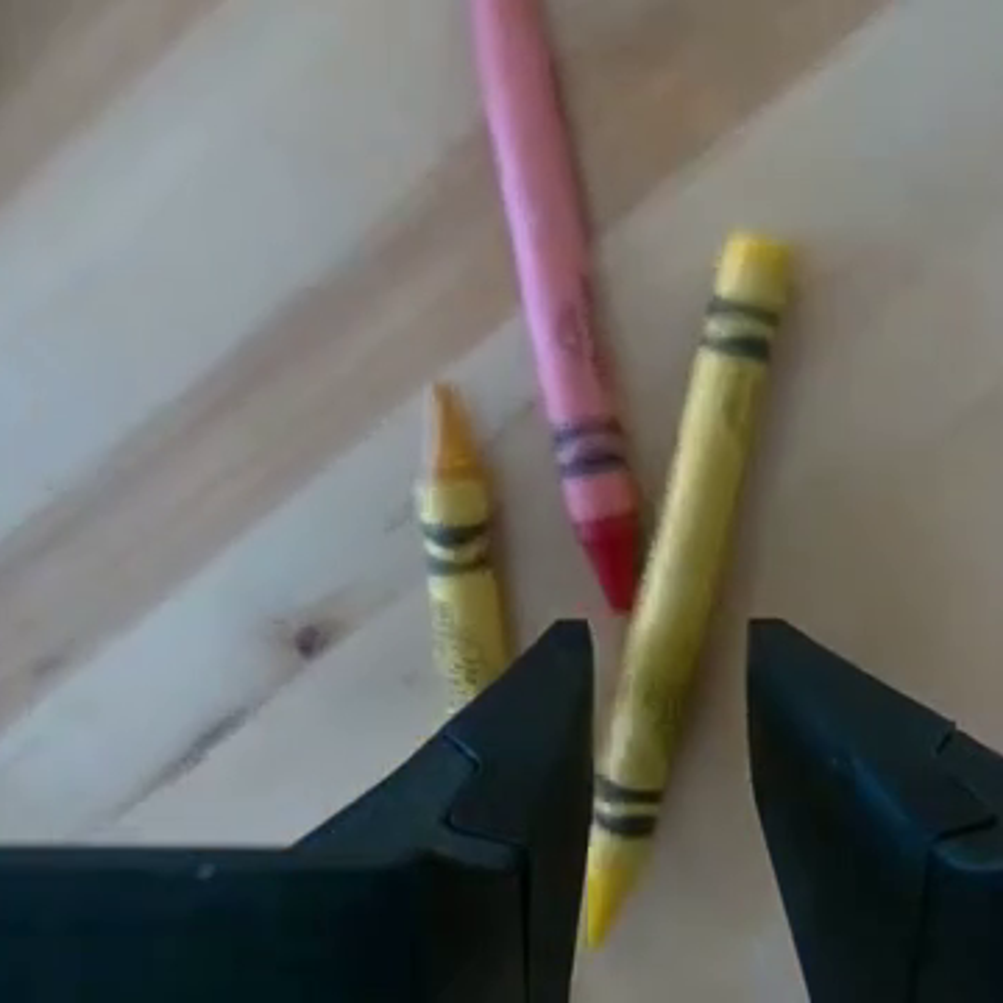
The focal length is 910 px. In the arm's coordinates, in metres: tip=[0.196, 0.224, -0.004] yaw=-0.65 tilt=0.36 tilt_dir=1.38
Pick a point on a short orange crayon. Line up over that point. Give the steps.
Short orange crayon: at (449, 544)
Spot straight below the gripper: (680, 659)
Offset right in the image ≈ -0.029 m
Offset up in the image ≈ 0.014 m
Image right, in the arm's axes = (cos(yaw), sin(yaw)) = (cos(-0.65), sin(-0.65)) = (0.796, -0.605)
Image up, in the arm's axes = (-sin(yaw), cos(yaw)) = (0.605, 0.796)
Move = offset right * image right + offset up * image up = -0.029 * (0.796, -0.605) + 0.014 * (0.605, 0.796) = (-0.015, 0.029) m
Goal = tip + move = (0.196, 0.224) + (-0.015, 0.029) = (0.181, 0.253) m
Length of the move = sqrt((-0.015)^2 + 0.029^2) = 0.033 m
Lined up before the move (within 0.02 m)? 0.033 >= 0.02, so no
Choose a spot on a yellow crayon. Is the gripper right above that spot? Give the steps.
Yellow crayon: at (678, 569)
Spot straight below the gripper: (680, 659)
Offset right in the image ≈ -0.001 m
Offset up in the image ≈ 0.011 m
Image right, in the arm's axes = (cos(yaw), sin(yaw)) = (cos(-0.65), sin(-0.65)) = (0.796, -0.605)
Image up, in the arm's axes = (-sin(yaw), cos(yaw)) = (0.605, 0.796)
Move = offset right * image right + offset up * image up = -0.001 * (0.796, -0.605) + 0.011 * (0.605, 0.796) = (0.006, 0.009) m
Goal = tip + move = (0.196, 0.224) + (0.006, 0.009) = (0.202, 0.233) m
Length of the move = sqrt(0.006^2 + 0.009^2) = 0.011 m
Lined up (within 0.02 m)? 0.011 < 0.02, so yes
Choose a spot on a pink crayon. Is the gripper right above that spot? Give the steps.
Pink crayon: at (553, 307)
Spot straight below the gripper: (680, 659)
Offset right in the image ≈ -0.015 m
Offset up in the image ≈ 0.044 m
Image right, in the arm's axes = (cos(yaw), sin(yaw)) = (cos(-0.65), sin(-0.65)) = (0.796, -0.605)
Image up, in the arm's axes = (-sin(yaw), cos(yaw)) = (0.605, 0.796)
Move = offset right * image right + offset up * image up = -0.015 * (0.796, -0.605) + 0.044 * (0.605, 0.796) = (0.015, 0.044) m
Goal = tip + move = (0.196, 0.224) + (0.015, 0.044) = (0.211, 0.268) m
Length of the move = sqrt(0.015^2 + 0.044^2) = 0.046 m
Lined up (within 0.02 m)? 0.046 >= 0.02, so no
